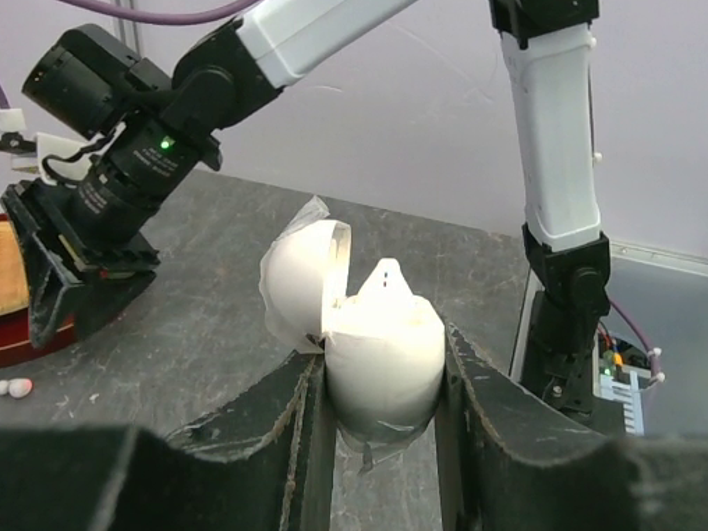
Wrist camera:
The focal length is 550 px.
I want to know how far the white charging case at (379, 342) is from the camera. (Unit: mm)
approximately 98 mm
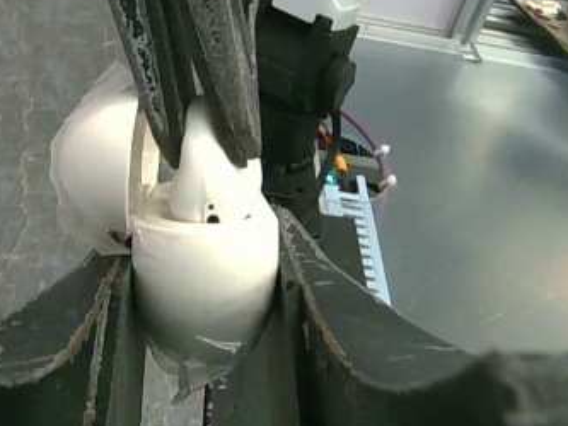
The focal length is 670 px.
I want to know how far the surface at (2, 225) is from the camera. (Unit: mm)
approximately 461 mm
